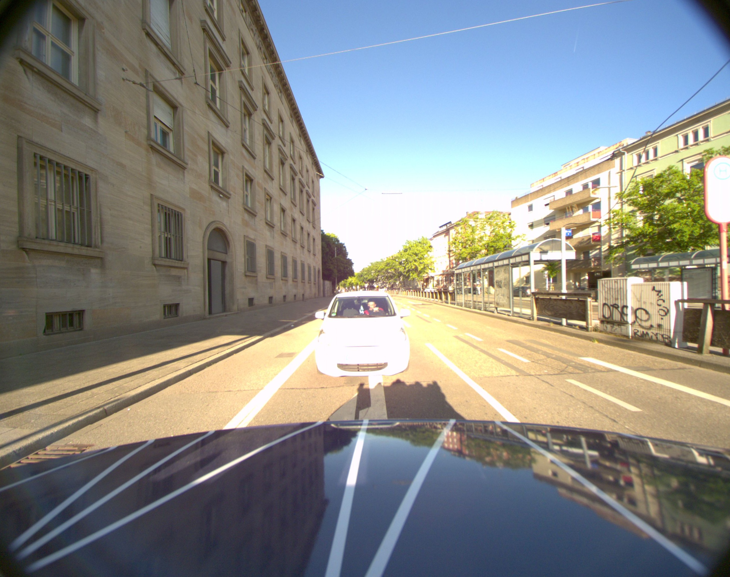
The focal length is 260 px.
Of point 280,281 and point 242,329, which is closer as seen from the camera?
point 242,329

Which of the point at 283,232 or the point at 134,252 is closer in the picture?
the point at 134,252

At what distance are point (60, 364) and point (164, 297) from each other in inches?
166

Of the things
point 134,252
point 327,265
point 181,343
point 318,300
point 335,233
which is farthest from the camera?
point 335,233

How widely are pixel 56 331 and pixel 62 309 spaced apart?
1.81ft

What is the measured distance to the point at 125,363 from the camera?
5.62 m

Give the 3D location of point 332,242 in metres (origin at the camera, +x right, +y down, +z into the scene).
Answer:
(-7.57, -10.76, 57.13)

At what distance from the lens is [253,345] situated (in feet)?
25.3

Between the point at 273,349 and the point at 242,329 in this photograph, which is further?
the point at 242,329

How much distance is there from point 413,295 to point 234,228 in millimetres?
23964

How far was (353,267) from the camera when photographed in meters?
70.5

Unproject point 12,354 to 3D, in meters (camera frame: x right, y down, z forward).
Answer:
(-7.39, 1.32, 5.35)

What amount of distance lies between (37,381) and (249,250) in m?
12.6

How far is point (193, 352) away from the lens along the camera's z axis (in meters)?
6.67

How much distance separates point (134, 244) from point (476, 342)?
36.4ft

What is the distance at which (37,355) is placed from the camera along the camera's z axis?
226 inches

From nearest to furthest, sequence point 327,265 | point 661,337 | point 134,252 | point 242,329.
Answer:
point 661,337 → point 134,252 → point 242,329 → point 327,265

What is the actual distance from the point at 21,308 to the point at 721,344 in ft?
45.0

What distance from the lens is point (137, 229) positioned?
834cm

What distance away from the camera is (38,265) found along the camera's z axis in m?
5.80

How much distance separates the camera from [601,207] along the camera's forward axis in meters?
30.0

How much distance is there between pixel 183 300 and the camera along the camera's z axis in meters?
10.4

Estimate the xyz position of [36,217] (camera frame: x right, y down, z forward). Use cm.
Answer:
(-741, -166, 575)
